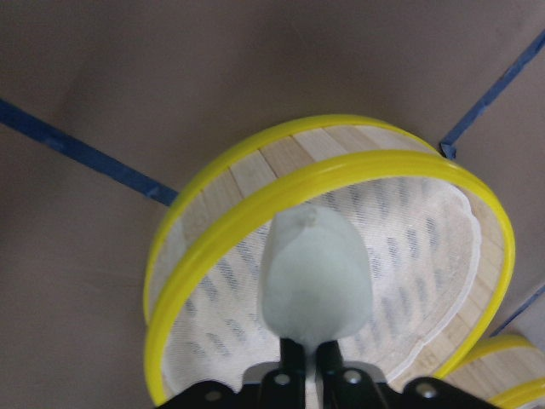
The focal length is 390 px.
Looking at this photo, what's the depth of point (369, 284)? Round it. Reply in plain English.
About 14 cm.

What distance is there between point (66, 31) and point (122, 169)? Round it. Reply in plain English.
I'd say 7 cm.

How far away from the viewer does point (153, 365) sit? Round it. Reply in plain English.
The camera is 19 cm from point (153, 365).

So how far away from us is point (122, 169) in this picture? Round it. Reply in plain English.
Maybe 20 cm.

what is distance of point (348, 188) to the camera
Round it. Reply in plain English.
The depth is 21 cm.

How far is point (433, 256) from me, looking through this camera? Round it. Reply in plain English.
The camera is 27 cm from point (433, 256).

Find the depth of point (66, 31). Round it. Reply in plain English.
That's 16 cm.

